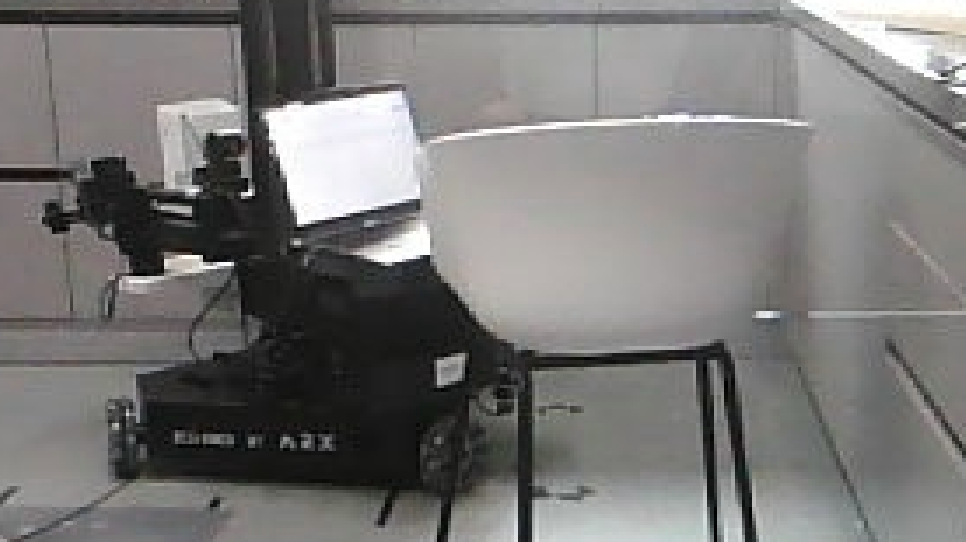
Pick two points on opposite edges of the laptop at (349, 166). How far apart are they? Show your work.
True span ≈ 31.6 cm
Edge pixels: (331, 93), (373, 259)
Span in pixels = √((373 − 331)² + (259 − 93)²) = 171 px
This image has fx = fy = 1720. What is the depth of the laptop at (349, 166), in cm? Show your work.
Depth = focal length × true span ÷ span in pixels = 1720 × 31.6 ÷ 171 = 317.8 cm
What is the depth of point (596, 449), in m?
3.407
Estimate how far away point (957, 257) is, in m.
1.941
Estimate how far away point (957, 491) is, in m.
1.991
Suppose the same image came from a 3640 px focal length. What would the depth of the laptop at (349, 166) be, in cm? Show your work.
Depth = focal length × true span ÷ span in pixels = 3640 × 31.6 ÷ 171 = 672.7 cm
